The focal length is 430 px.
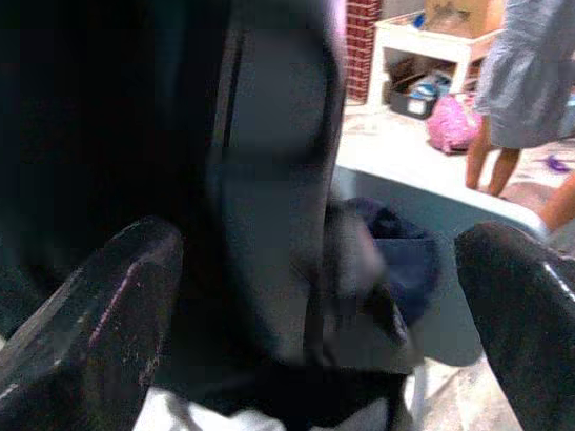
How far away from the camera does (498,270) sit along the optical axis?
0.082 m

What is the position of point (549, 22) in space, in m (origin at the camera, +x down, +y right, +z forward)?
(-0.476, 0.646, 1.030)

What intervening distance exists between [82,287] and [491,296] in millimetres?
76

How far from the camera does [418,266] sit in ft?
1.089

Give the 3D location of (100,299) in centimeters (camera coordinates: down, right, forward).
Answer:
(1.3, -2.8, 6.3)

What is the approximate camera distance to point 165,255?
87mm

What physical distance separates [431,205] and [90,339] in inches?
14.80

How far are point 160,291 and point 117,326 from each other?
20 mm

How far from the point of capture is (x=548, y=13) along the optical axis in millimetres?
1025

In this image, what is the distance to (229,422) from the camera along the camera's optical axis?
0.851 feet

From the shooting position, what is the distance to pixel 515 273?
3.00 inches

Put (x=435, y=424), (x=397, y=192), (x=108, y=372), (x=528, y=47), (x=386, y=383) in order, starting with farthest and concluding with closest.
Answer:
(x=528, y=47) → (x=435, y=424) → (x=397, y=192) → (x=386, y=383) → (x=108, y=372)

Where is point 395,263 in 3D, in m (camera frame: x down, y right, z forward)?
(0.038, 0.085, 0.333)

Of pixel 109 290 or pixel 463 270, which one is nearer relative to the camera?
pixel 109 290

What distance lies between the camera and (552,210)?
1.070 m

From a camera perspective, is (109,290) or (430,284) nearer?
(109,290)

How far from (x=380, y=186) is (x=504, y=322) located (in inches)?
13.43

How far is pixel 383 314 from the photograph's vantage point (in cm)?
24.2

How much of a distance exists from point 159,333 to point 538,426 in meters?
0.071

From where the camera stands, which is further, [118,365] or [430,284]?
[430,284]

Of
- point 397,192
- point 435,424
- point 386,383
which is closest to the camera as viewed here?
point 386,383

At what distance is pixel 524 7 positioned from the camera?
1.053 m
